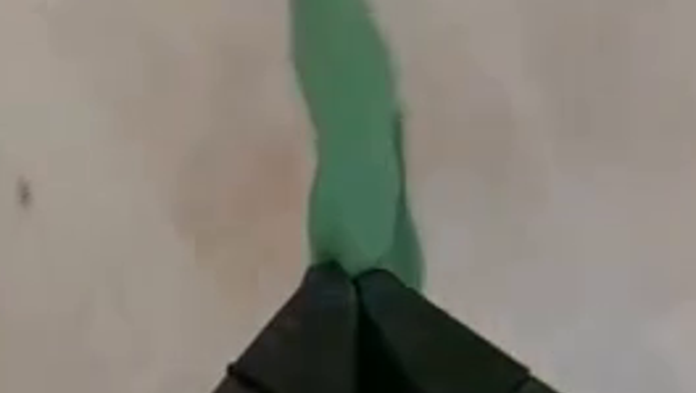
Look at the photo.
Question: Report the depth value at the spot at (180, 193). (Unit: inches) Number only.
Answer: 9.5

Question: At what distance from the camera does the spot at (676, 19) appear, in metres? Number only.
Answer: 0.236

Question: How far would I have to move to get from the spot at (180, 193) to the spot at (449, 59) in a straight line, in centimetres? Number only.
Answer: 8.5

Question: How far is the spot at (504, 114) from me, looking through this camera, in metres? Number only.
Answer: 0.240

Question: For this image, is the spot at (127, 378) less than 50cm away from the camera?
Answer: yes

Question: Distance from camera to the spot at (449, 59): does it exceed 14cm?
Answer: yes

